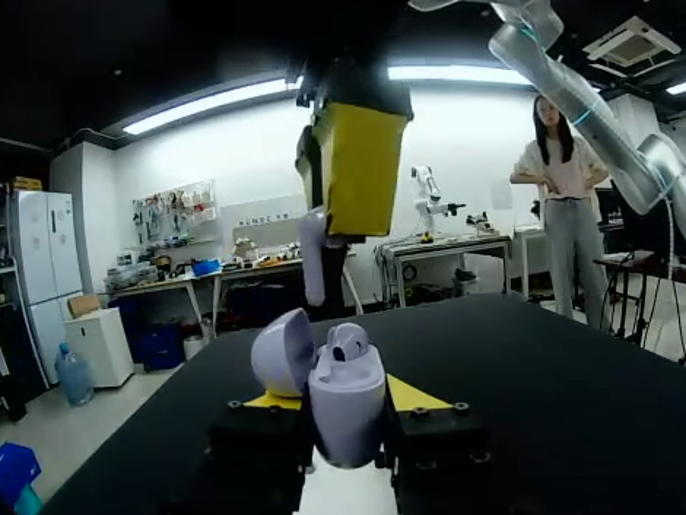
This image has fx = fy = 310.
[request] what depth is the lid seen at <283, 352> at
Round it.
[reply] The depth is 10 centimeters.
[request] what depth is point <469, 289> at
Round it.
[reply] The depth is 285 centimeters.
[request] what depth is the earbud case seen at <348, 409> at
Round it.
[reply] The depth is 9 centimeters.
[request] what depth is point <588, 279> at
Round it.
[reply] The depth is 135 centimeters.
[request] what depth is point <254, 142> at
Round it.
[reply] The depth is 310 centimeters.
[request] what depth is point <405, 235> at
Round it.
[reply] The depth is 306 centimeters.
